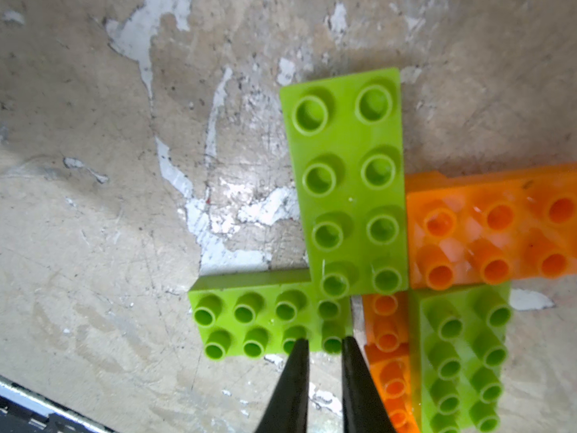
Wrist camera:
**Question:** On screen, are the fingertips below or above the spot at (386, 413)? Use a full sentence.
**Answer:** The fingertips appear above the spot at (386, 413) in the frame.

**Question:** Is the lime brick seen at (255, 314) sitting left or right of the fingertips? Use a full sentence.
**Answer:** Horizontally, the lime brick seen at (255, 314) is offset from the gripper to the left.

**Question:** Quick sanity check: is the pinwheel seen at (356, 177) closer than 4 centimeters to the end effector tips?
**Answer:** No.

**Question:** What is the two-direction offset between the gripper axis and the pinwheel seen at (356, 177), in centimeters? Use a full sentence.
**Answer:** The alignment correction needed for the pinwheel seen at (356, 177) in the end effector's frame is 0.9 centimeters to the right and 5.9 centimeters up.

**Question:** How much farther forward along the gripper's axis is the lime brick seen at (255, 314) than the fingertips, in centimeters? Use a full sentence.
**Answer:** The approach depth from the fingertips to the lime brick seen at (255, 314) is about 1.0 centimeters.

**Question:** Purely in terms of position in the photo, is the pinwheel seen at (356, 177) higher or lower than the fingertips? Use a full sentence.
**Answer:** The pinwheel seen at (356, 177) is higher in the photo.

